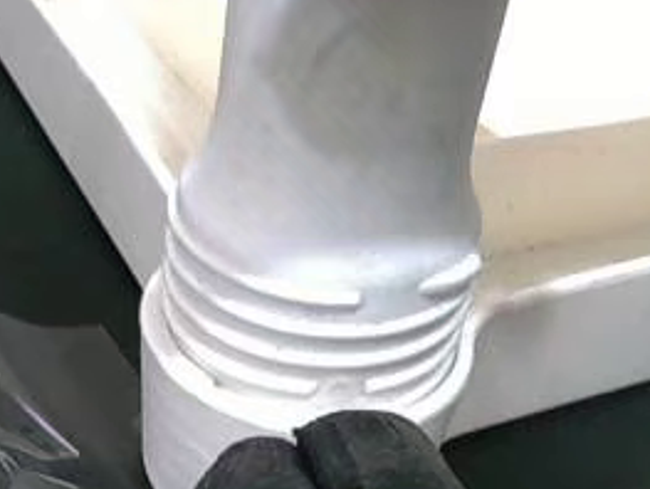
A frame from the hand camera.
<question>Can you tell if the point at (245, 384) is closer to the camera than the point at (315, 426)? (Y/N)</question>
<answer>N</answer>
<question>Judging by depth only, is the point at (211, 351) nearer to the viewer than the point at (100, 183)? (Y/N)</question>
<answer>Y</answer>
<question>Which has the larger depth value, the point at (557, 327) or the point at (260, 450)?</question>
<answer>Seen from the camera, of the point at (557, 327) and the point at (260, 450) the further one is the point at (557, 327).</answer>
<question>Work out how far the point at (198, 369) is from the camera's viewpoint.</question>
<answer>Measured from the camera, the point at (198, 369) is 15.9 centimeters away.</answer>
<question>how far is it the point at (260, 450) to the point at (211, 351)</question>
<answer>In the real scene, the point at (260, 450) and the point at (211, 351) are separated by 7.3 centimeters, point to point.</answer>
